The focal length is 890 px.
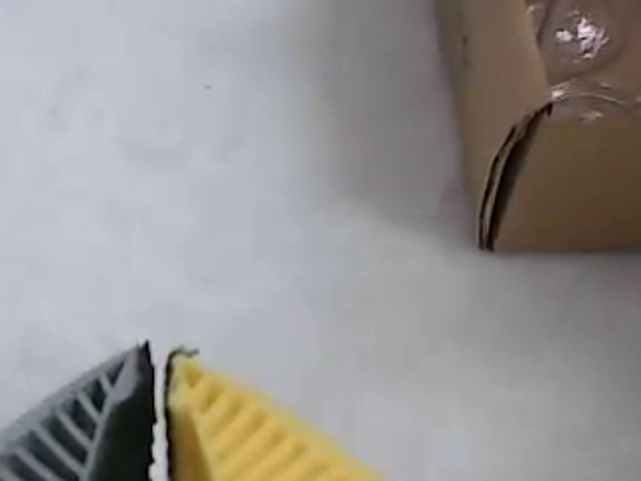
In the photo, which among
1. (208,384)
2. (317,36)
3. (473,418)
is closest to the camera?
(208,384)

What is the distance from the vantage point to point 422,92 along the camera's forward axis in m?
0.235

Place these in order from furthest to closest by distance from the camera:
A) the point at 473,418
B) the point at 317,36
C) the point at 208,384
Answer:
the point at 317,36 → the point at 473,418 → the point at 208,384

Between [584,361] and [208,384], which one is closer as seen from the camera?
[208,384]

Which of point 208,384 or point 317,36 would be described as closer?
point 208,384

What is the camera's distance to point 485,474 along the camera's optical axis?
18.4 centimetres

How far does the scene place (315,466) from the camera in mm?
108

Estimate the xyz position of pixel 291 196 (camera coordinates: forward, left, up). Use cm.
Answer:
(21.8, 0.7, 1.1)

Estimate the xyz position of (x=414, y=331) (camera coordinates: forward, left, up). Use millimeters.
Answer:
(199, -20, -20)

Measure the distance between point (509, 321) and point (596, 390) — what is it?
2.2 centimetres

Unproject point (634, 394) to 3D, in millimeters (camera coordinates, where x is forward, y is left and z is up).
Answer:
(193, -63, -31)

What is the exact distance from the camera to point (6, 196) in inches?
8.58

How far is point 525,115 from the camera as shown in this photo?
175 millimetres

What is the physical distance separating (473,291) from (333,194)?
1.58 inches

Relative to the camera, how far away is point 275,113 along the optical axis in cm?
23.1

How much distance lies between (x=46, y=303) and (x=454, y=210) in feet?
0.322

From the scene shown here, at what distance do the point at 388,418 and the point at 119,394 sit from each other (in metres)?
0.084

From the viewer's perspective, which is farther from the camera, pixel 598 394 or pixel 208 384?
pixel 598 394

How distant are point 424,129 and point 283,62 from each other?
1.68 inches

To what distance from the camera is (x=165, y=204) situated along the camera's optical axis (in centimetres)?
21.7

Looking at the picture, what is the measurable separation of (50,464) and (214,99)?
145 millimetres

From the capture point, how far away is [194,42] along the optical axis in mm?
244

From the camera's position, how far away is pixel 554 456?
186mm
